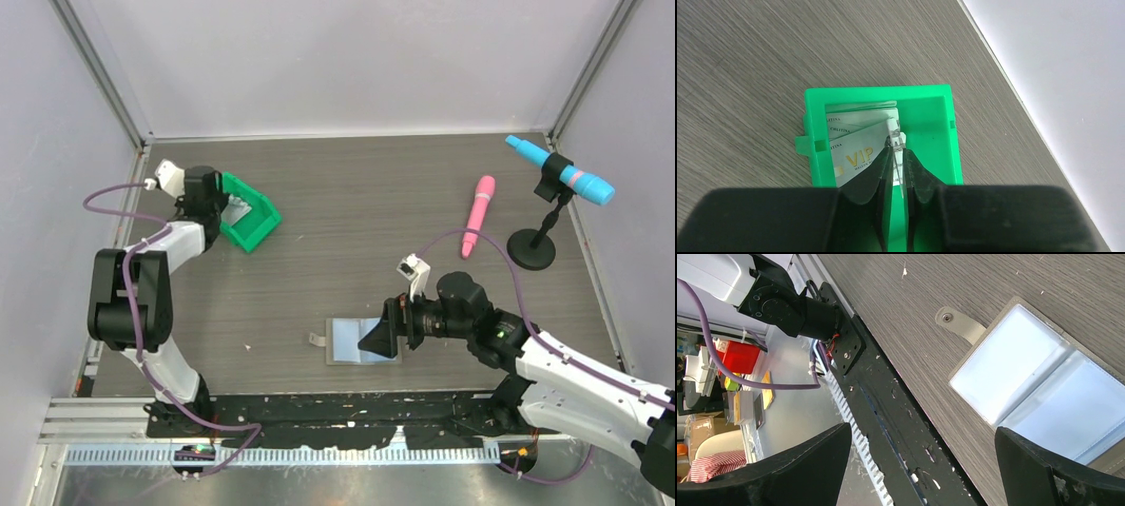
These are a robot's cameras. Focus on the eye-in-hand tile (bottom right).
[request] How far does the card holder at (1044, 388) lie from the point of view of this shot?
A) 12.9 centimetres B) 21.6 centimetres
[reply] B)
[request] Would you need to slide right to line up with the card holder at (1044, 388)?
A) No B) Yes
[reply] B)
